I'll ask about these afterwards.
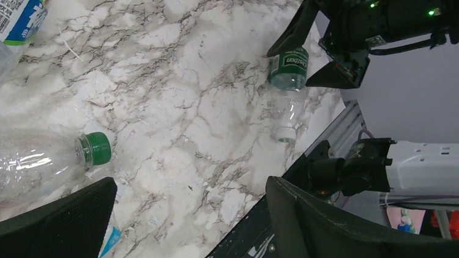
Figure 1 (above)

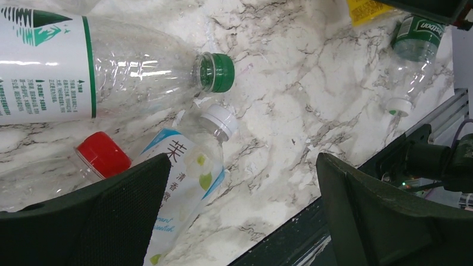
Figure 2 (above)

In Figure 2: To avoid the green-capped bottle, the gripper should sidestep left.
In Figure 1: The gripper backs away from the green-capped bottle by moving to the right.
